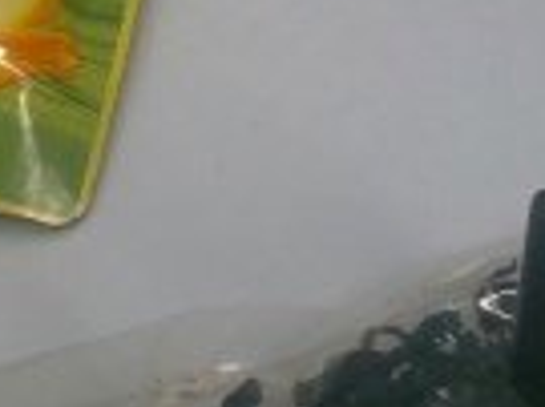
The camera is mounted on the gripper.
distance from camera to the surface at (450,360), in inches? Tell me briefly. Looks like 5.3 inches.
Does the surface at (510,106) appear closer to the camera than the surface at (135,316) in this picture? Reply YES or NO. NO
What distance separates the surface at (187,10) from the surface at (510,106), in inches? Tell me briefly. Around 3.0 inches, point to point.
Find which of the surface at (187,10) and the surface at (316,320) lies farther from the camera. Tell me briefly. The surface at (187,10) sits farther back.
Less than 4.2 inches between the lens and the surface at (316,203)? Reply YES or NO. NO
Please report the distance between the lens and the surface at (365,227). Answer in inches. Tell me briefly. The camera is 7.0 inches from the surface at (365,227).
